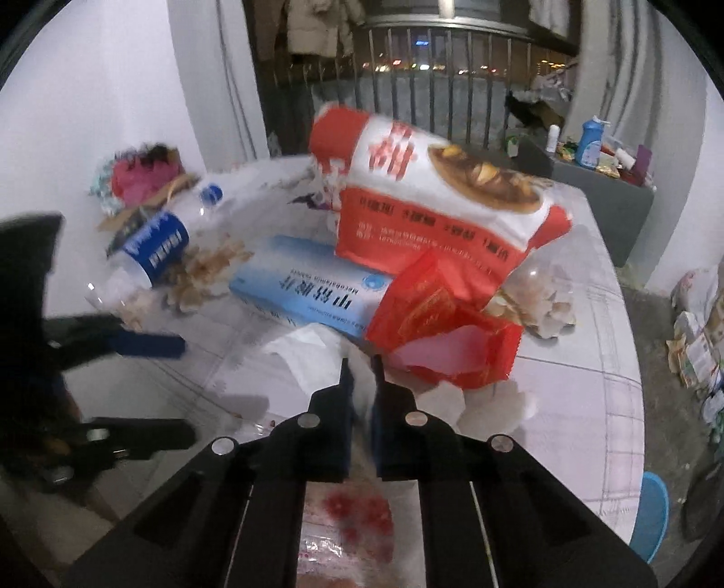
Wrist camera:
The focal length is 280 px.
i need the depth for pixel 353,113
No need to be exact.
14 cm
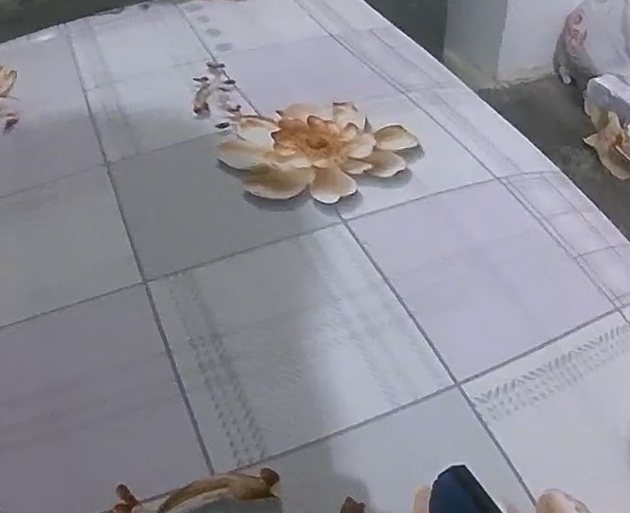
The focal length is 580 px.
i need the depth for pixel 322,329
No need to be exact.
23 cm
